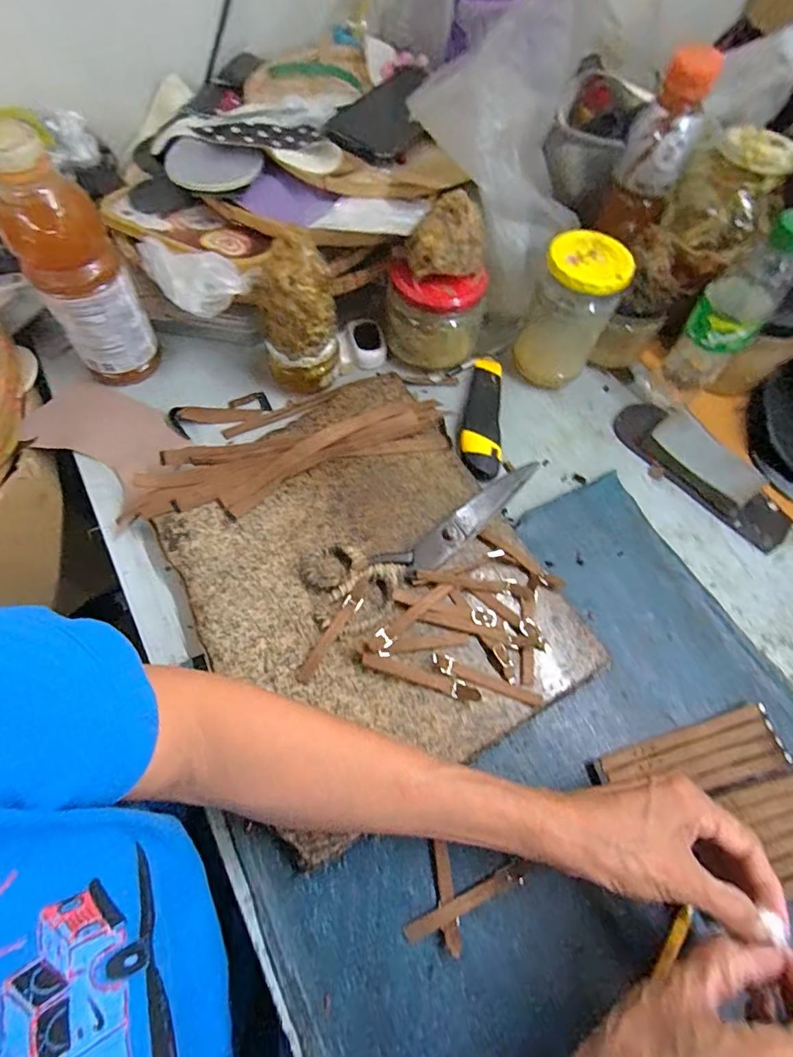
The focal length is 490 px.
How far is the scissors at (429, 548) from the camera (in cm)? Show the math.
Edges: (299, 568), (539, 468)
Real span across the view ≈ 21.0 cm
Span in the image = √((539 - 299)² + (568 - 468)²) = 260 px
Depth = focal length × real span / span in the image = 490 × 21.0 / 260 = 39.6 cm
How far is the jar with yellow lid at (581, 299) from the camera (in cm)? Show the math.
Edges: (601, 233), (545, 390)
Real span across the view ≈ 16.4 cm
Span in the image = √((601 - 545)² + (390 - 233)²) = 167 px
Depth = focal length × real span / span in the image = 490 × 16.4 / 167 = 48.1 cm
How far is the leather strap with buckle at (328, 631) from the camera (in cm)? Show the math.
Edges: (368, 579), (298, 681)
Real span across the view ≈ 9.1 cm
Span in the image = √((368 - 298)² + (681 - 579)²) = 124 px
Depth = focal length × real span / span in the image = 490 × 9.1 / 124 = 36.0 cm
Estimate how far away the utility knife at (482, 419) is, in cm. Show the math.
Edges: (479, 358), (480, 481)
Real span across the view ≈ 12.6 cm
Span in the image = √((480 - 479)² + (481 - 358)²) = 123 px
Depth = focal length × real span / span in the image = 490 × 12.6 / 123 = 50.2 cm
